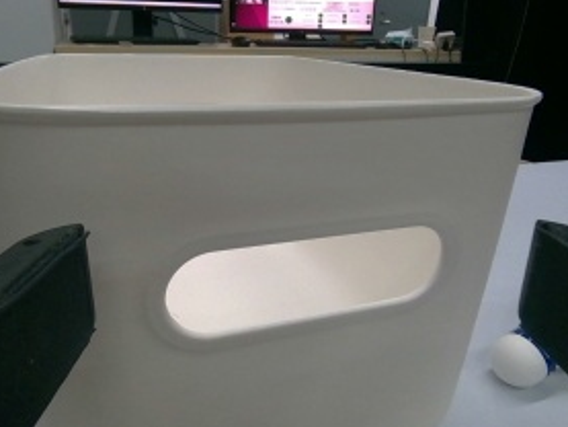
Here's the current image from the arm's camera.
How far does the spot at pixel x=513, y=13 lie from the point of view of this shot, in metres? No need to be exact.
The z-distance from the camera to the spot at pixel x=513, y=13 is 1.31 metres.

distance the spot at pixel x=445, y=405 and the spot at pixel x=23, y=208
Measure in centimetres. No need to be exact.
The distance of the spot at pixel x=445, y=405 from the spot at pixel x=23, y=208 is about 17 centimetres.

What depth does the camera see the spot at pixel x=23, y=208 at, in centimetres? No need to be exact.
Relative to the camera, the spot at pixel x=23, y=208 sits at a depth of 10 centimetres.

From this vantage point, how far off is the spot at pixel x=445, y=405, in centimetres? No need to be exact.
The spot at pixel x=445, y=405 has a depth from the camera of 19 centimetres.

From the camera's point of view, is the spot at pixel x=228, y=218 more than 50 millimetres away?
yes

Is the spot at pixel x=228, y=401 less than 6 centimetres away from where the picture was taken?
no

